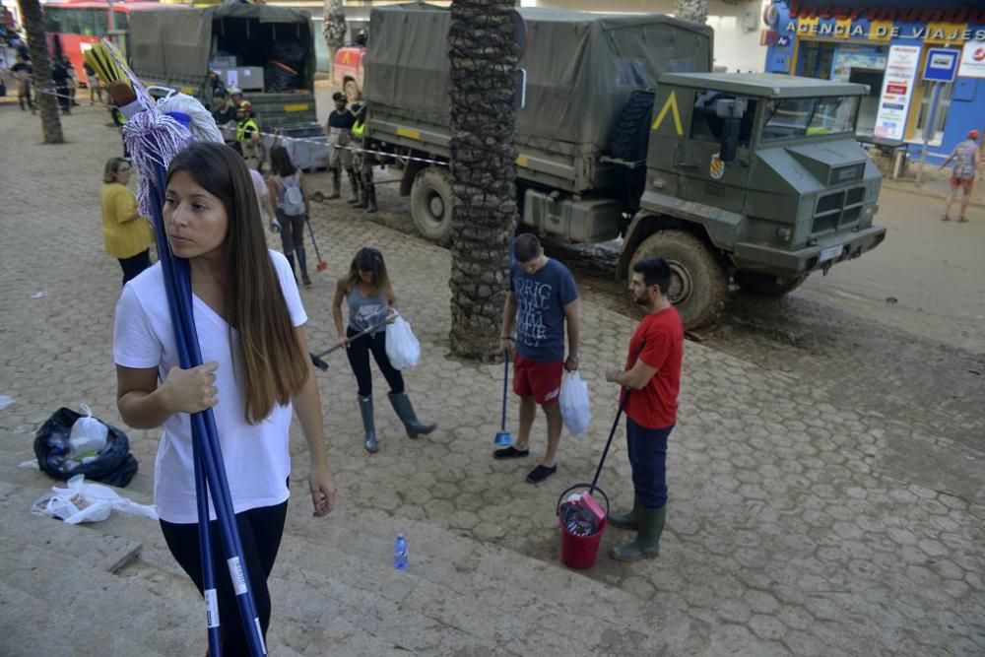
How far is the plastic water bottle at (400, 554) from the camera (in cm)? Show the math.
Edges: (400, 534), (400, 570)
Real size ≈ 19.8 cm
Apparent size = 570 - 534 = 36 px
Focal length ≈ 750 px
Distance = focal length · real size / apparent size = 750 · 19.8 / 36 = 412.5 cm
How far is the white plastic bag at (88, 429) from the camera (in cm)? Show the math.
Edges: (82, 403), (82, 461)
Real size ≈ 36.0 cm
Apparent size = 461 - 403 = 58 px
Distance = focal length · real size / apparent size = 750 · 36.0 / 58 = 465.5 cm
